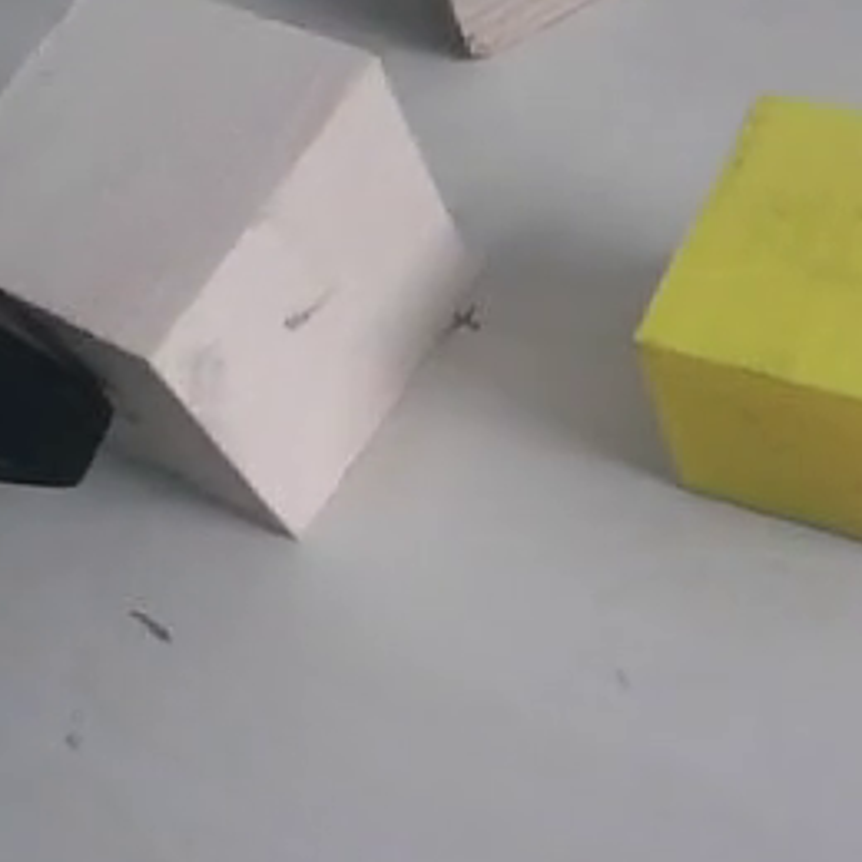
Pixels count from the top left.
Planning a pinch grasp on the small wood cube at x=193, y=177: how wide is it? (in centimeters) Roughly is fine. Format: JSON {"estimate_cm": 11}
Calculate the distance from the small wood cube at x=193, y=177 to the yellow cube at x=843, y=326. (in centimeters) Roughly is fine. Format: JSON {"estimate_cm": 13}
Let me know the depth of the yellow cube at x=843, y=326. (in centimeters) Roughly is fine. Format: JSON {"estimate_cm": 30}
